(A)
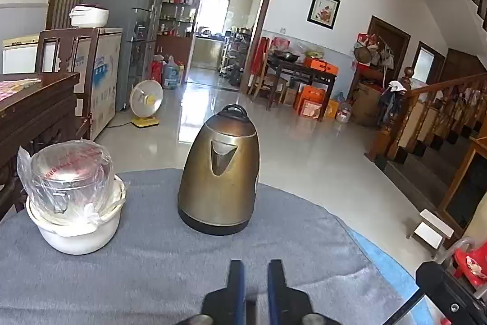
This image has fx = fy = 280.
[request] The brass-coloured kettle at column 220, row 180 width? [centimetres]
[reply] roughly 13.7 centimeters
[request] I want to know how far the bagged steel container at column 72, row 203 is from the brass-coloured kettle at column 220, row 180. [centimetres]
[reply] They're about 24.6 centimeters apart.
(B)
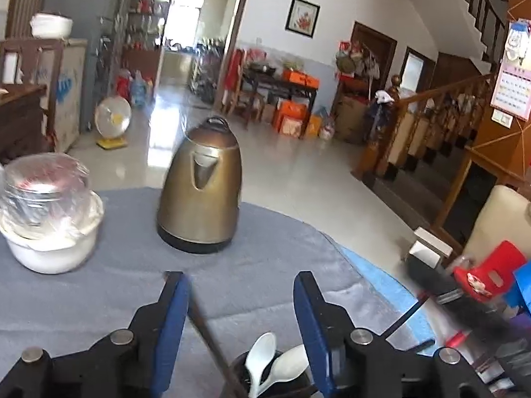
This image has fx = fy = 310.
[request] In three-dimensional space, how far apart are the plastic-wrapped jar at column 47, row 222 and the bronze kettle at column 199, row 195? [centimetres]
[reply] Close to 24.5 centimeters.
